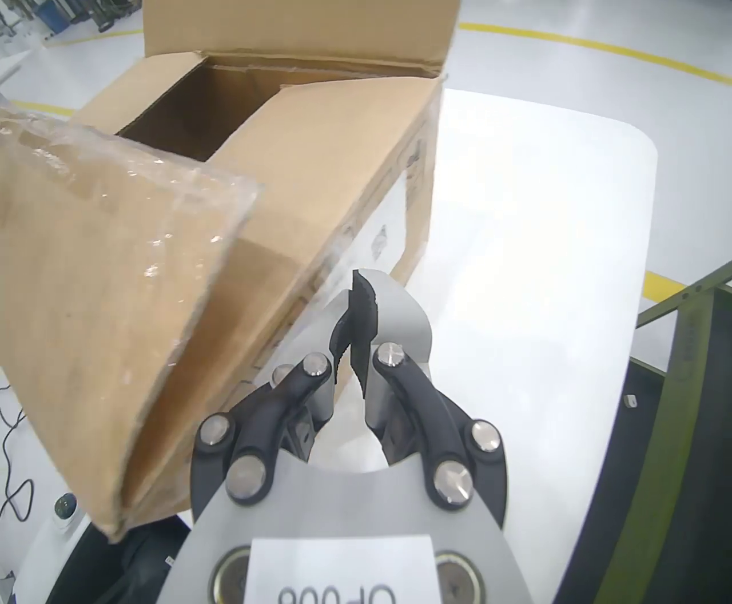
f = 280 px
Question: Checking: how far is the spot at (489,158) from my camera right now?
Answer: around 0.317 m

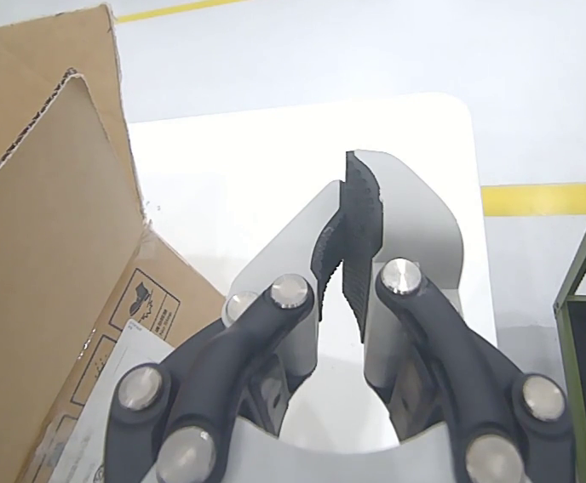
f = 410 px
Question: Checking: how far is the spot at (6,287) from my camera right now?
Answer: around 0.150 m

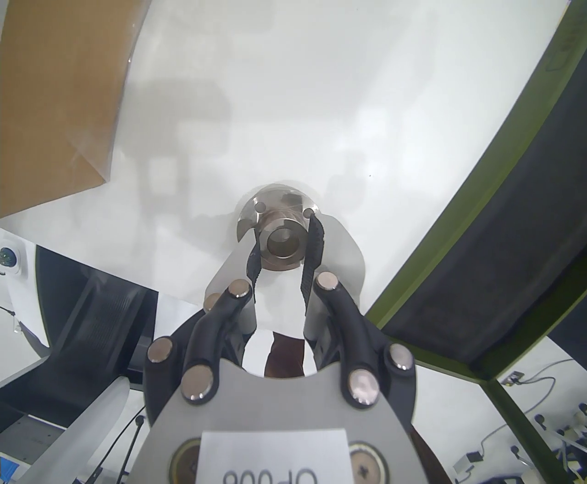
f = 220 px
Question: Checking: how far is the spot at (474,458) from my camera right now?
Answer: around 1.623 m

